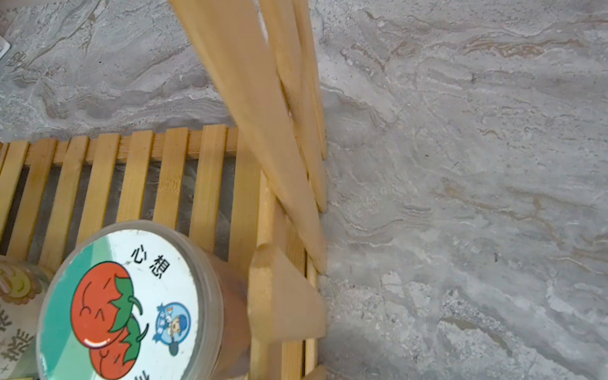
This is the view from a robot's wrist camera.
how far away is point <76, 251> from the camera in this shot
~15.7cm
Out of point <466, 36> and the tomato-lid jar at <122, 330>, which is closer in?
The tomato-lid jar at <122, 330>
